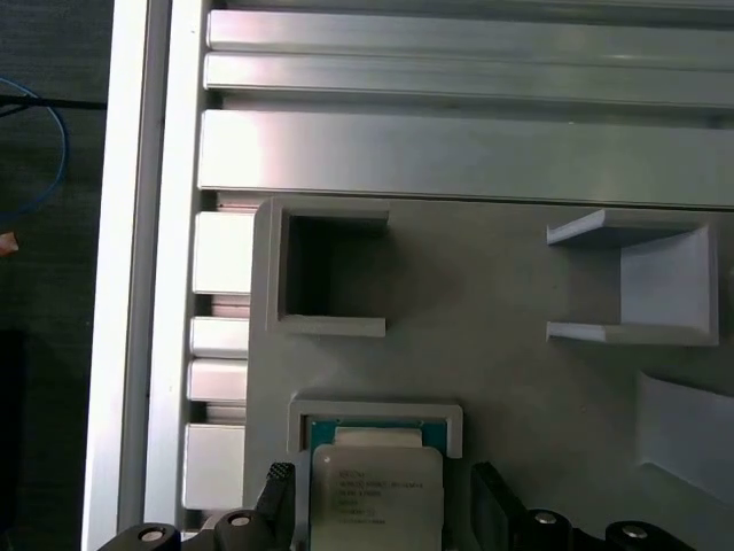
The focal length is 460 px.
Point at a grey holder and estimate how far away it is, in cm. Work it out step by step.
Location: (669, 276)
Endpoints: (633, 215), (633, 343)
Size in the image = 343 - 215 = 128 px
Real size ~ 3.6 cm
Distance = focal length * real size / size in the image = 460 * 3.6 / 128 = 12.9 cm
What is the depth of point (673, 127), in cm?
17.4
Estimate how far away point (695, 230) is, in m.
0.129
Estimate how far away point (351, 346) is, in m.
0.163
